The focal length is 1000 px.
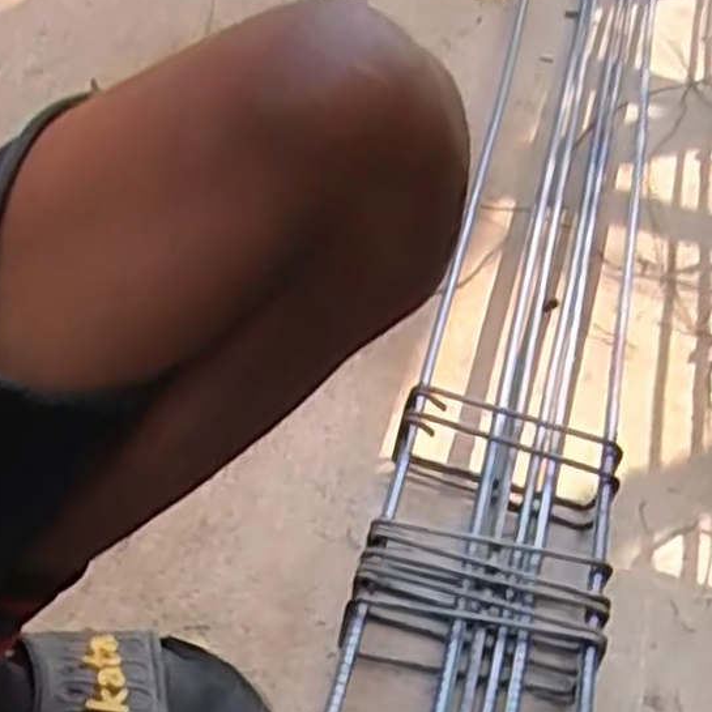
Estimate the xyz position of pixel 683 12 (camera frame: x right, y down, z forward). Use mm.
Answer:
(446, -467, 1370)

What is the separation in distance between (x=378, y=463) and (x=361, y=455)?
0.014m

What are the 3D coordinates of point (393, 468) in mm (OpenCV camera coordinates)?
(27, 81, 720)

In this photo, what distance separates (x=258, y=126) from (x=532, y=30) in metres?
1.075

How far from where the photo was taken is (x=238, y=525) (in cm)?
68.1

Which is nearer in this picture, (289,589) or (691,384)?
(289,589)

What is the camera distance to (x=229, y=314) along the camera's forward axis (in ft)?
1.103

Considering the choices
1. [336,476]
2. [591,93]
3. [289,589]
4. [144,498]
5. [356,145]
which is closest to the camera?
[356,145]

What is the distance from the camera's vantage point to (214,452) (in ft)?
1.353

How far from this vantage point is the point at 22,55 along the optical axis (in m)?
1.116

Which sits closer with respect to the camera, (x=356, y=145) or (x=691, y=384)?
(x=356, y=145)

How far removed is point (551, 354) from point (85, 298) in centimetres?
54.1

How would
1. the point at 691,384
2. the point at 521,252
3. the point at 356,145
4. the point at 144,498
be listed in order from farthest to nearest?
the point at 521,252 → the point at 691,384 → the point at 144,498 → the point at 356,145

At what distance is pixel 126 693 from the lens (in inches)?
20.55

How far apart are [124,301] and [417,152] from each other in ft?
0.362

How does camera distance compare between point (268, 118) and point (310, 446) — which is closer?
point (268, 118)

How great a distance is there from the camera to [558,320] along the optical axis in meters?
0.862

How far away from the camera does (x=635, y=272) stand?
917 mm

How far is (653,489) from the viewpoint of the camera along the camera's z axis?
73.5 cm

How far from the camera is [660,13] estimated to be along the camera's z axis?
1.382 meters

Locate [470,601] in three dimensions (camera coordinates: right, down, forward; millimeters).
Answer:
(68, 145, 586)

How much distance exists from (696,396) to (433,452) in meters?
0.238

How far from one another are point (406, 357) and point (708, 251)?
0.351 meters
